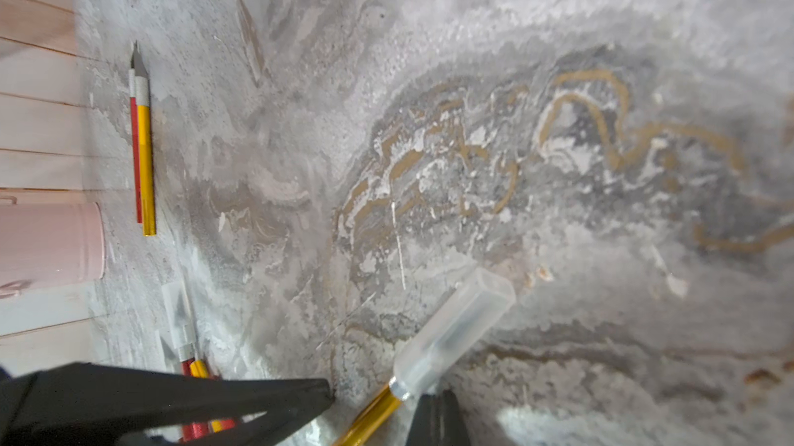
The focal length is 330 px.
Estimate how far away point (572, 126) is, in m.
0.076
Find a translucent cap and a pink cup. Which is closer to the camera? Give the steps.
Translucent cap: pixel (482, 298), depth: about 9.0 cm
Pink cup: pixel (52, 245), depth: about 37.1 cm
Depths: 9.0 < 37.1
Answer: translucent cap
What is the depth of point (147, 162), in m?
0.260
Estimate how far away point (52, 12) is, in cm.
44.5
